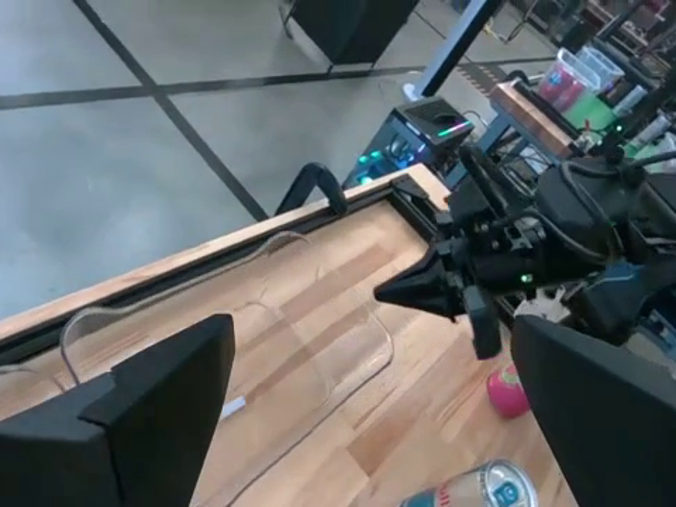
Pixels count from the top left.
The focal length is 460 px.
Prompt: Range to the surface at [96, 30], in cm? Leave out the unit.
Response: 209.2

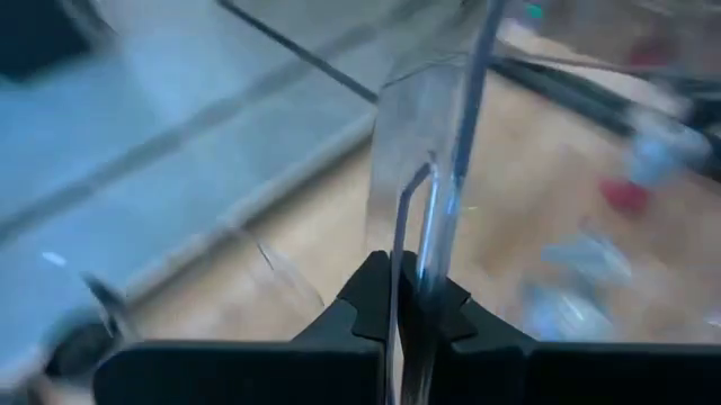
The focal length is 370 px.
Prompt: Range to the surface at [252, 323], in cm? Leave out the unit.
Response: 44.3

